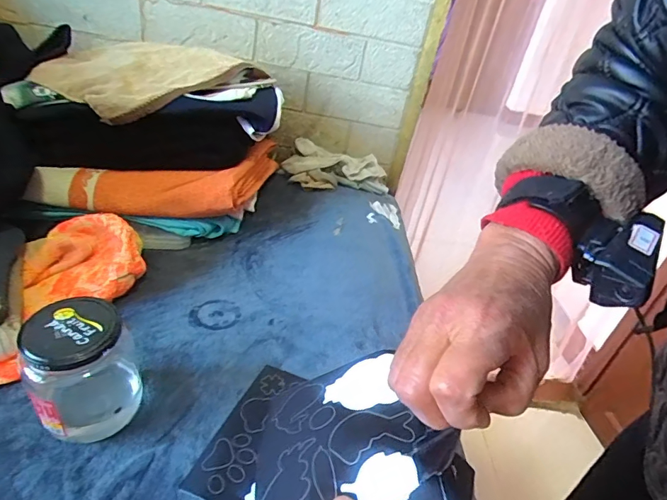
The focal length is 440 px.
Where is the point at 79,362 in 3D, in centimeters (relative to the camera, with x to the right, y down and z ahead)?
(-19.1, 8.4, 33.2)

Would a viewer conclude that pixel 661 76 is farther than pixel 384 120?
No

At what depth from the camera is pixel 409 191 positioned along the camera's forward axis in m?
1.157

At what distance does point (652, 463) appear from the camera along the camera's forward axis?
352 mm

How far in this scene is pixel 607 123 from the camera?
0.957ft

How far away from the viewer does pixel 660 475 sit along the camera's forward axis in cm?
33.9

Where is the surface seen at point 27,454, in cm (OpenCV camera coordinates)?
(-26.2, 17.5, 37.8)

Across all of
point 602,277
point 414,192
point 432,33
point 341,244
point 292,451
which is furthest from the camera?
point 414,192

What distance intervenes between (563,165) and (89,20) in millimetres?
1031

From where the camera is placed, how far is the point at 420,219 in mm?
1178

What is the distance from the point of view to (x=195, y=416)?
0.426 meters

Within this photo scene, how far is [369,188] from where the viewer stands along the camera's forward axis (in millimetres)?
914

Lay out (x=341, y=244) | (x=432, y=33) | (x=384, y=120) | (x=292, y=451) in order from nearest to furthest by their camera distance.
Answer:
(x=292, y=451), (x=341, y=244), (x=432, y=33), (x=384, y=120)

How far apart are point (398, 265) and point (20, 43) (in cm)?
76.6

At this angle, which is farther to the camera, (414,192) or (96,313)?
(414,192)

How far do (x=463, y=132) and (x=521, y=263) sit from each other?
0.893 meters

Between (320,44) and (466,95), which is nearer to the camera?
(320,44)

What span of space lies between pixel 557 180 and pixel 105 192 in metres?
0.588

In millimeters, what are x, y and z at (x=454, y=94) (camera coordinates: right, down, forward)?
(278, -358, 1014)

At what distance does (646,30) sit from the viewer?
27.4 centimetres

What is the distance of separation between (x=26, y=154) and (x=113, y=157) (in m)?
0.115

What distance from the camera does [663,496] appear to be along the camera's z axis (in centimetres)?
32.4

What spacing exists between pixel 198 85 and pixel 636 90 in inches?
23.93
